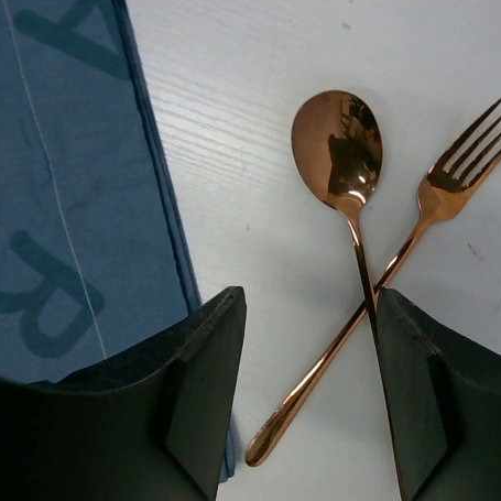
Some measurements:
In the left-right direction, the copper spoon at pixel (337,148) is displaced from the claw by 1.2 cm to the right.
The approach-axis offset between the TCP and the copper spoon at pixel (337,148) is 6.5 cm.
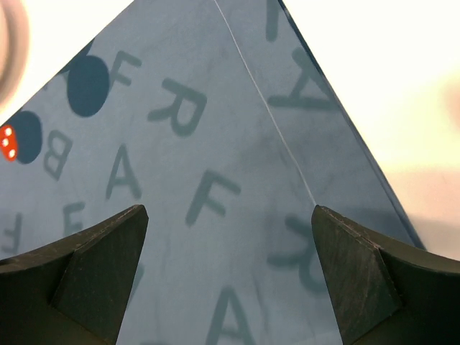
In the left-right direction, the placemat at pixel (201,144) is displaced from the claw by 2.4 cm to the left.
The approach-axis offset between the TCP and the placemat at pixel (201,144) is 10.7 cm.
